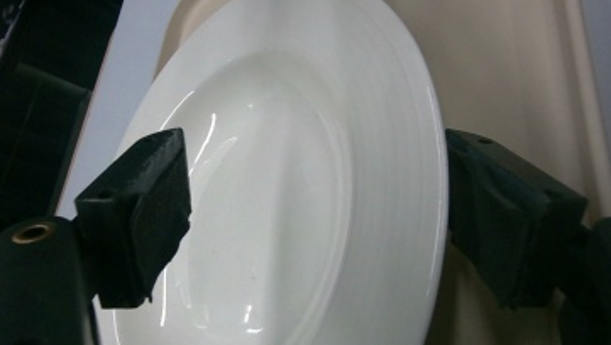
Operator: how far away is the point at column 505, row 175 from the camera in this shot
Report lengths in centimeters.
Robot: 7.9cm.
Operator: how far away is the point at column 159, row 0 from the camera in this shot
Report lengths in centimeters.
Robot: 39.9cm.
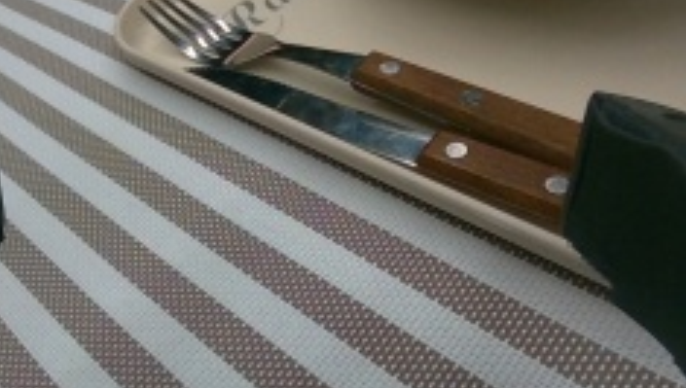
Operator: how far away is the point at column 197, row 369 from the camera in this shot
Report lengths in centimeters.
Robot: 16.3cm.
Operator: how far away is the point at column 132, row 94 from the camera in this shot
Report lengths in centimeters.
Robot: 24.1cm.
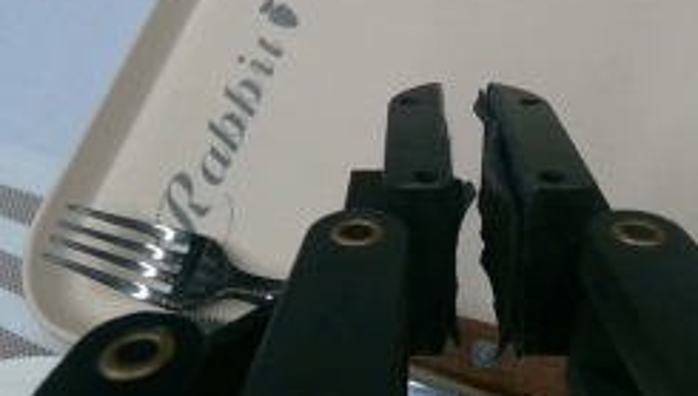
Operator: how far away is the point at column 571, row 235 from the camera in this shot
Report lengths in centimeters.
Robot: 7.8cm.
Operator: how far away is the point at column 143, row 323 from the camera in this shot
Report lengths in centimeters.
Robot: 6.9cm.
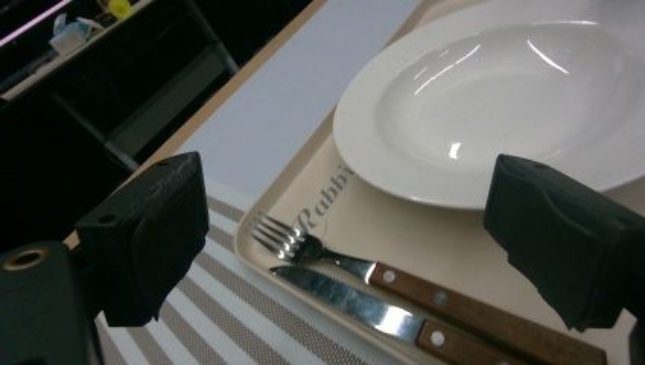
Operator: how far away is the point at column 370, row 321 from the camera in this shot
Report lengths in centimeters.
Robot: 17.1cm.
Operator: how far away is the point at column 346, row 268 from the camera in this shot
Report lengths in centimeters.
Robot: 19.1cm.
